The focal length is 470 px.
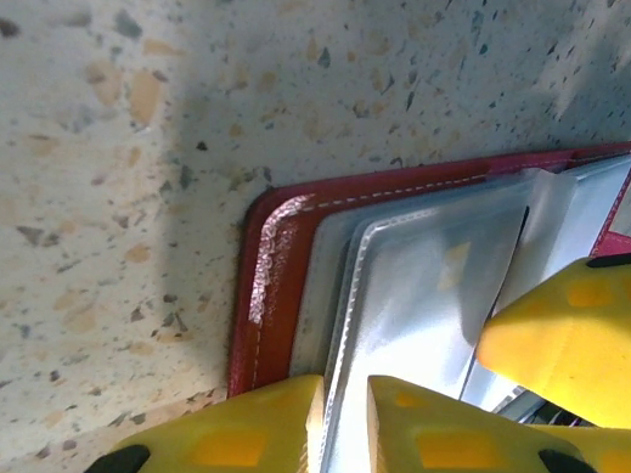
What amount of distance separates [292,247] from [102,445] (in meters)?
0.042

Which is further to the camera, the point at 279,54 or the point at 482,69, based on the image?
the point at 482,69

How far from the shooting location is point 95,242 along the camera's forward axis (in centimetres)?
5.6

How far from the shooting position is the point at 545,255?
0.439 ft

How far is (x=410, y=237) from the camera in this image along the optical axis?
0.087 m

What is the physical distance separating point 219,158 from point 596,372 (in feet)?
0.367

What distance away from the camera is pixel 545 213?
0.408ft

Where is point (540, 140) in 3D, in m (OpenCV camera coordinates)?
(0.057, -0.024, 0.117)

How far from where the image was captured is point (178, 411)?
0.081m

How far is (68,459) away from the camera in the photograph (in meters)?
0.071

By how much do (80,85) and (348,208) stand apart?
4.3 centimetres

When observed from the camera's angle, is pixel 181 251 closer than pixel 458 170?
Yes

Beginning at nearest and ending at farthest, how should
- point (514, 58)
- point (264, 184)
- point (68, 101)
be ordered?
point (68, 101) → point (264, 184) → point (514, 58)

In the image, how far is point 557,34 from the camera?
0.316ft

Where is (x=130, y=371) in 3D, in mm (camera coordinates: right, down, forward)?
(-27, 20, 70)

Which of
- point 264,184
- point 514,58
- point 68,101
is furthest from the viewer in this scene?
point 514,58

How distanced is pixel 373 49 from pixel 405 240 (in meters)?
0.035

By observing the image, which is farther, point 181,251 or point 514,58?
point 514,58

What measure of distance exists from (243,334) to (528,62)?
78 mm

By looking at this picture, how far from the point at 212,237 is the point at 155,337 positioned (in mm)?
17

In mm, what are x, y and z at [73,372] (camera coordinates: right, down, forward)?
(-32, 18, 63)

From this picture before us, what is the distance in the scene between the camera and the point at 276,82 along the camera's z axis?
0.197 ft

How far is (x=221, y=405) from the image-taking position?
77 millimetres
